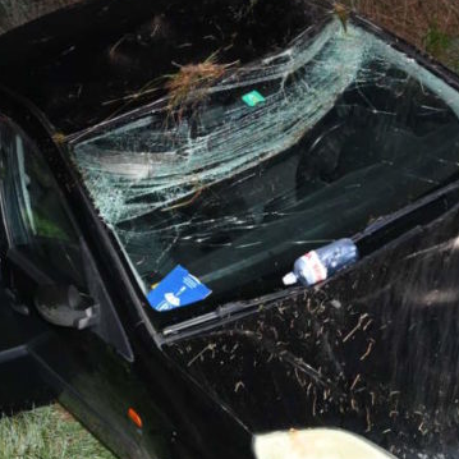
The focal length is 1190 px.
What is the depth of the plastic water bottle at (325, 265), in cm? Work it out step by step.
Edges: (281, 280), (358, 249)
Actual size ≈ 25.1 cm
Size in the image = √((358 - 281)² + (280 - 249)²) = 83 px
Distance from the camera = focal length × actual size / size in the image = 1190 × 25.1 / 83 = 359.9 cm
